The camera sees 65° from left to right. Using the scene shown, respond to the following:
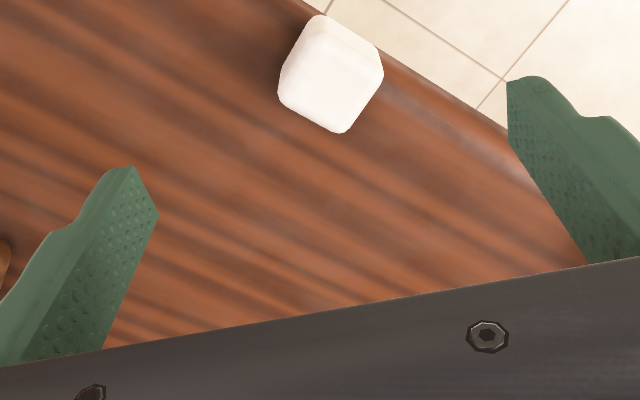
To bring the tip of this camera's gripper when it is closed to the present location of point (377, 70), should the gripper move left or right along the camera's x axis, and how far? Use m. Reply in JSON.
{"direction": "right", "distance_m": 0.022}

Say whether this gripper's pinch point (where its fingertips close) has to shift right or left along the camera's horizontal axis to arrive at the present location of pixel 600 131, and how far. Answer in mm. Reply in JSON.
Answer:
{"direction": "right", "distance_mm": 60}

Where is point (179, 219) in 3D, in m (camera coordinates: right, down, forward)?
(-0.074, 0.010, 0.263)

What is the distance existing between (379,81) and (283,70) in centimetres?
4.0

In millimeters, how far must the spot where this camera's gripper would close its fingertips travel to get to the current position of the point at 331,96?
45

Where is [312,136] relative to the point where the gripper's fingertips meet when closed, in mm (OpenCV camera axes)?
(-3, -16, 84)

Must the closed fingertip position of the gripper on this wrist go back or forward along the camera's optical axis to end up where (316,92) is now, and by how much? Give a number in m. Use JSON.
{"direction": "forward", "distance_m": 0.037}

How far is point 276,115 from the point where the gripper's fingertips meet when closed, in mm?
84

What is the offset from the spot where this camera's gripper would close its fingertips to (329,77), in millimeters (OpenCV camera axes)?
(4, -31, 33)

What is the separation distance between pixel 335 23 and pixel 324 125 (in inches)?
1.58

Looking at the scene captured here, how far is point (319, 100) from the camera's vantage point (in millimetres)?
191

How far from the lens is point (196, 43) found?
21.1 cm

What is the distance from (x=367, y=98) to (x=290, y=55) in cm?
3.7

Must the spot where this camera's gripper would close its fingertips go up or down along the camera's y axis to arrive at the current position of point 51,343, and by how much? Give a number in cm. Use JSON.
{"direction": "down", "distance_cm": 4.4}

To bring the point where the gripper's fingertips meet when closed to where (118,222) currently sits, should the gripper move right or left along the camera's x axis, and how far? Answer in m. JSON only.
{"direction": "left", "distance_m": 0.055}

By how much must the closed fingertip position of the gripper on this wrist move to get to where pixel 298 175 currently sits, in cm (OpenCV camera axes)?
(-1.0, 0.2, 9.6)

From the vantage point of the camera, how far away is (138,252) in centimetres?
14.6

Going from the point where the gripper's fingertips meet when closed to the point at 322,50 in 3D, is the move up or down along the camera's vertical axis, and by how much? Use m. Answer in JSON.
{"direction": "up", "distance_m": 0.039}

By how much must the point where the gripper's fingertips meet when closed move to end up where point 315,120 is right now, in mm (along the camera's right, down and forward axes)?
(-1, -17, 45)

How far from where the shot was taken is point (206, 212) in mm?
261
